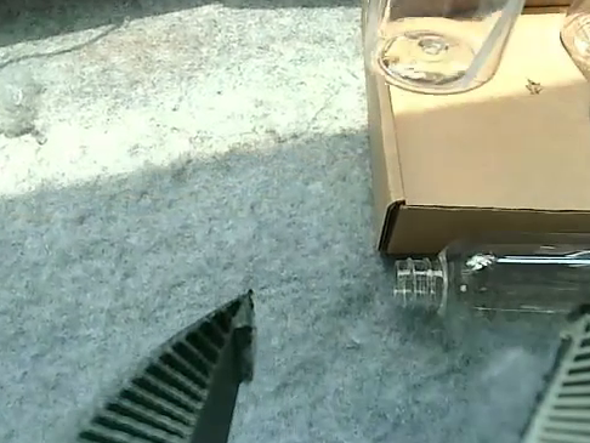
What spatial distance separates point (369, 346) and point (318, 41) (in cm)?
17.0

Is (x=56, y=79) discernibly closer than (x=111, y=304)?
No

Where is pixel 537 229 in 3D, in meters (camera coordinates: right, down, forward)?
(0.090, 0.003, 0.210)

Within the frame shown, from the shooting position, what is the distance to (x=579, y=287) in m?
0.209

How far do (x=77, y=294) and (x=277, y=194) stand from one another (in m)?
0.099

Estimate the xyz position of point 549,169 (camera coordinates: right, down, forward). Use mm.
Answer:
(115, -24, 255)

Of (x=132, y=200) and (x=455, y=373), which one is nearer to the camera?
(x=455, y=373)

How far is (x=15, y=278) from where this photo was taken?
0.239 m

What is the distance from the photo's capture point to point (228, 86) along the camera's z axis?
28.8 cm

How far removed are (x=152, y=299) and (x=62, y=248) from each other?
0.168 feet

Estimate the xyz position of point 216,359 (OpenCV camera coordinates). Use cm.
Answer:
(-1.6, 2.8, 11.1)

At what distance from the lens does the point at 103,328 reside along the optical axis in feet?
0.742

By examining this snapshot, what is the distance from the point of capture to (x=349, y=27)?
305mm

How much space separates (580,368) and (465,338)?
12.3 centimetres

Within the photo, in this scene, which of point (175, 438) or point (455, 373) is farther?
point (455, 373)

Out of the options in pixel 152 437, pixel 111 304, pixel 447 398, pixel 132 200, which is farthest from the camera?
pixel 132 200

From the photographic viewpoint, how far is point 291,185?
257mm

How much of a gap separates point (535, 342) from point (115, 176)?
199 mm

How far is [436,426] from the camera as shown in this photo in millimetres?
205

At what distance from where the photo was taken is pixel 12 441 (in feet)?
0.674

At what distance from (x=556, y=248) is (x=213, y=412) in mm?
155

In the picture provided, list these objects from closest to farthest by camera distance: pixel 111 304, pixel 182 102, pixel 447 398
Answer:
pixel 447 398, pixel 111 304, pixel 182 102

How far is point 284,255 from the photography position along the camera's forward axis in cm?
24.0
